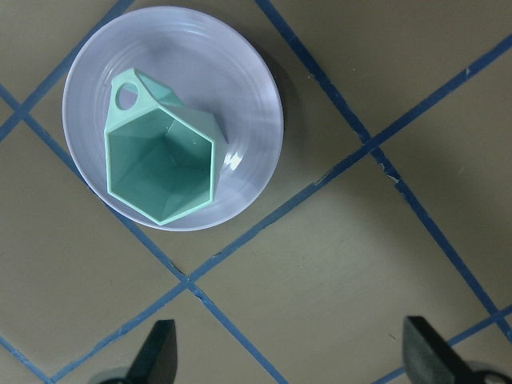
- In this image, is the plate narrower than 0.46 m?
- Yes
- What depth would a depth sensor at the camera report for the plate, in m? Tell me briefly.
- That's 0.332 m.
